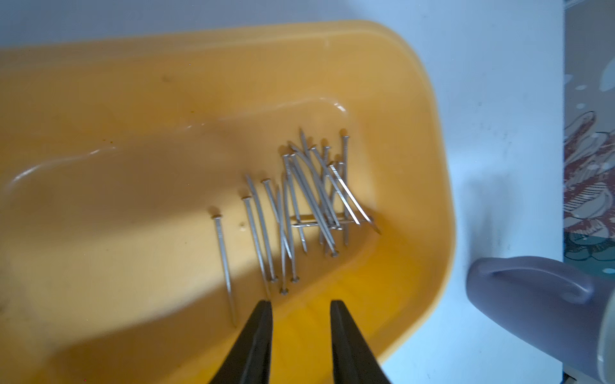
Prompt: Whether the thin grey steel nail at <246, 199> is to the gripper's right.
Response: No.

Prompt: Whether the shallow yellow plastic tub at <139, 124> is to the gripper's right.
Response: No.

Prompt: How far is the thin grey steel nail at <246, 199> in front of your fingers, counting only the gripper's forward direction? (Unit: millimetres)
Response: About 64 mm.

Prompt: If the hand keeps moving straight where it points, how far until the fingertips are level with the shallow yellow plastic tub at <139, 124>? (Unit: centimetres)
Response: Something like 5.0 cm.

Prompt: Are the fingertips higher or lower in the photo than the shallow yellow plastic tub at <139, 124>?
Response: The fingertips are lower in the photo.

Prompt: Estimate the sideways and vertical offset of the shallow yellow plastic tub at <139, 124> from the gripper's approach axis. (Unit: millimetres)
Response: It's 84 mm left and 65 mm up in the gripper's frame.

